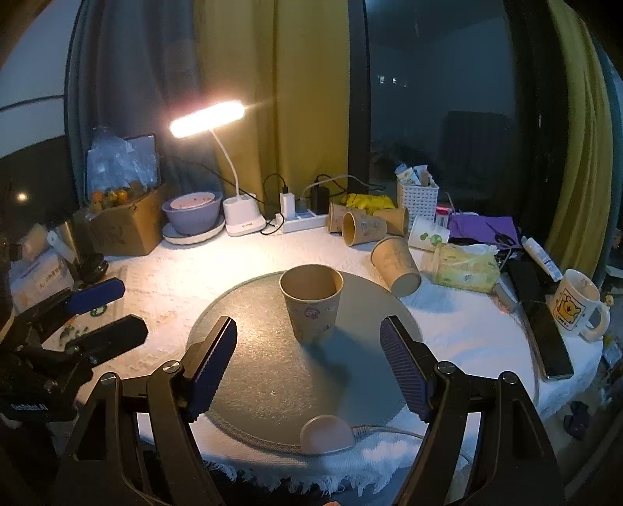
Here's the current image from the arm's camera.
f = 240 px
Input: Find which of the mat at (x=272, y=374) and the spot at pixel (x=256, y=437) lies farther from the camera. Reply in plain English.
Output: That would be the mat at (x=272, y=374).
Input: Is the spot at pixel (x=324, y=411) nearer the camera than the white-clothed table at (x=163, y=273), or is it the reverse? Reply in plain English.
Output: The spot at pixel (x=324, y=411), I think.
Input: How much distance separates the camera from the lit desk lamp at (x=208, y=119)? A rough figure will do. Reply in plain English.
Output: I'd estimate 38 cm.
